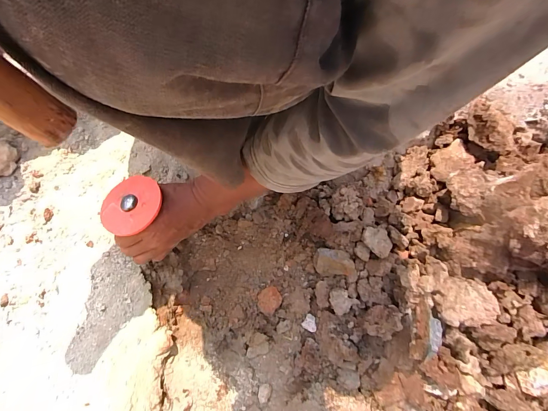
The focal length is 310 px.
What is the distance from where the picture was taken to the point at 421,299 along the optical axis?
17.01 inches

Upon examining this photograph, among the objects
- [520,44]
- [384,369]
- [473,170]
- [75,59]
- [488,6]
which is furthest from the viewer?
[384,369]

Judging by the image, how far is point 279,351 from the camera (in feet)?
1.582

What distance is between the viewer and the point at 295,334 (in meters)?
0.505

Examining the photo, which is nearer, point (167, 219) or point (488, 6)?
point (488, 6)

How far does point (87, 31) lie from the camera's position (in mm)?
85

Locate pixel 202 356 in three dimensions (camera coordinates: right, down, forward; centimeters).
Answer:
(-10.6, 22.1, 45.3)

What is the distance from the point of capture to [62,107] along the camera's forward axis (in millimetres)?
250

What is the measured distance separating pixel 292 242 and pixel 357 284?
0.396 ft

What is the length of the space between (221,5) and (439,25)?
10.1 centimetres

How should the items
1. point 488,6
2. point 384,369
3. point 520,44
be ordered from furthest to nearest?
point 384,369, point 520,44, point 488,6

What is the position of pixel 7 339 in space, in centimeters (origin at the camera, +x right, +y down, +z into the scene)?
(-33.9, 17.1, 37.7)

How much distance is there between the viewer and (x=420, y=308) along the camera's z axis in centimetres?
43.3

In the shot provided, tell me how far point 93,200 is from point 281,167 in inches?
11.90

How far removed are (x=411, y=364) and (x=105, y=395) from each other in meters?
0.413

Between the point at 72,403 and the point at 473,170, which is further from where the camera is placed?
the point at 473,170

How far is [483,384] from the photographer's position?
47.2 centimetres

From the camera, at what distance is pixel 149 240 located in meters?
0.370

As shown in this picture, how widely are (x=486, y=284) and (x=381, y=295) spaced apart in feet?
0.446

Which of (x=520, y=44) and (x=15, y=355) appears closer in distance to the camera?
(x=520, y=44)

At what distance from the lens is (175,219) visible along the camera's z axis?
1.234 ft

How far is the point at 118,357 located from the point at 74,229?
18.2 centimetres

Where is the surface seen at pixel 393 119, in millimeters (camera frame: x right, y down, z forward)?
(74, -54, 204)
